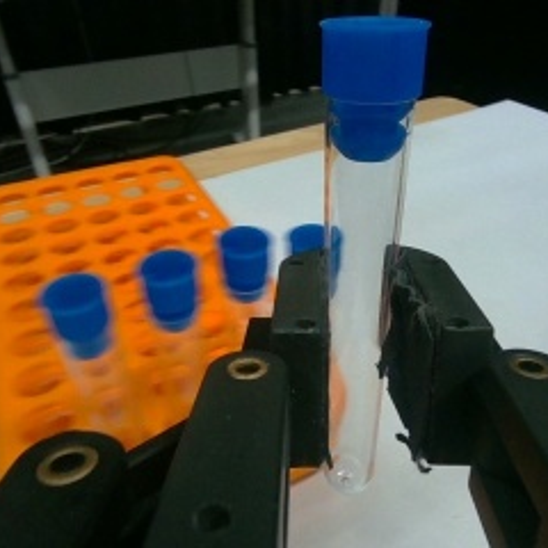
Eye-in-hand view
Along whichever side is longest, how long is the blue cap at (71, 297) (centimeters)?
2.2 cm.

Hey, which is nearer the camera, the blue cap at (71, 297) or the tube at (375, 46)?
The tube.

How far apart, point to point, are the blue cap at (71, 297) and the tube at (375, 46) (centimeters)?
9.8 cm.

